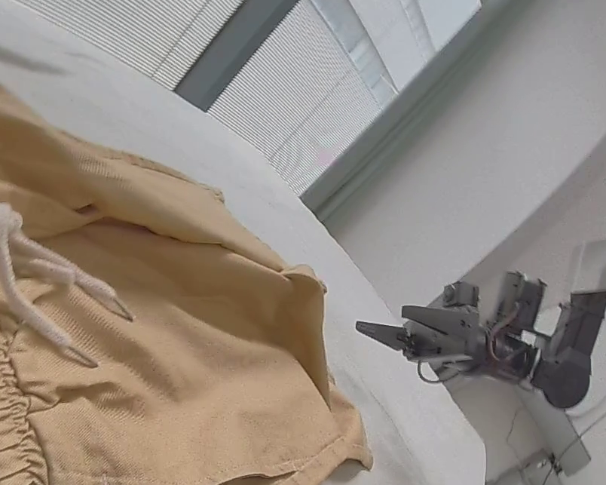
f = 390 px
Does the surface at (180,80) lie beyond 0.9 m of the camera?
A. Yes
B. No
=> A
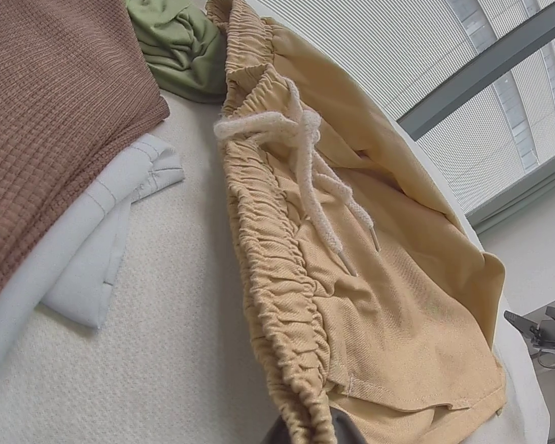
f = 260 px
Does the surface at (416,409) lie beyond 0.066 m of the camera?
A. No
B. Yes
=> B
